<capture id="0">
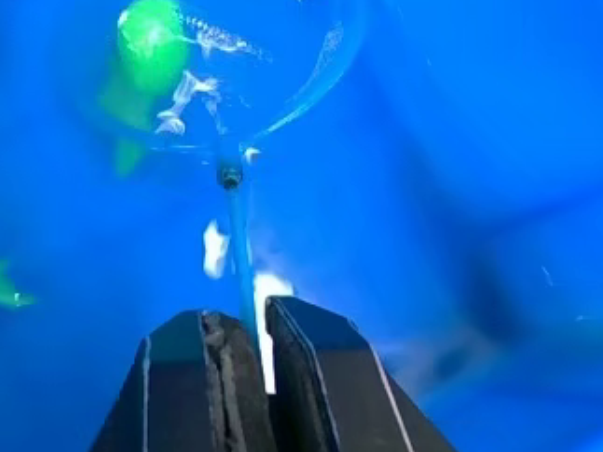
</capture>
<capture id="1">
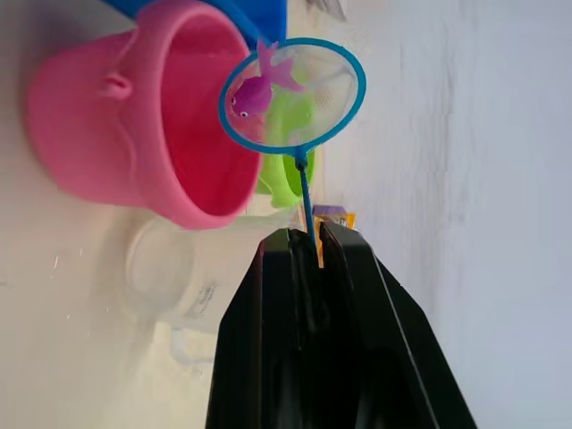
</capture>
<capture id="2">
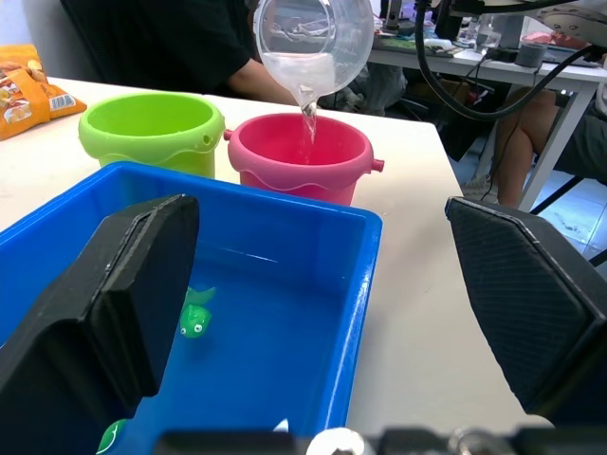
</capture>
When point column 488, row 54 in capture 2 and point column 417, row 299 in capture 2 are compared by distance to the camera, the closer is point column 417, row 299 in capture 2.
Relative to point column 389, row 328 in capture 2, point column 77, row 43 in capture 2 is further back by 21 inches.
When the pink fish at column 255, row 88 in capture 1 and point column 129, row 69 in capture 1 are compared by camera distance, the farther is the pink fish at column 255, row 88 in capture 1.
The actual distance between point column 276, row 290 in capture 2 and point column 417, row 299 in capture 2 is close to 4 inches.
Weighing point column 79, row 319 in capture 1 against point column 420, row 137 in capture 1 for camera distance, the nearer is point column 79, row 319 in capture 1.
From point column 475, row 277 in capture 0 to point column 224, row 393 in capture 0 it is 5 inches.
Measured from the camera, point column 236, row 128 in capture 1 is 7 inches away.
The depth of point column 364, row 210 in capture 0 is 7 inches.
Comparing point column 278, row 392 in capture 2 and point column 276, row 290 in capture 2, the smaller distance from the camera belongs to point column 278, row 392 in capture 2.
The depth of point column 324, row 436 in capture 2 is 2 inches.
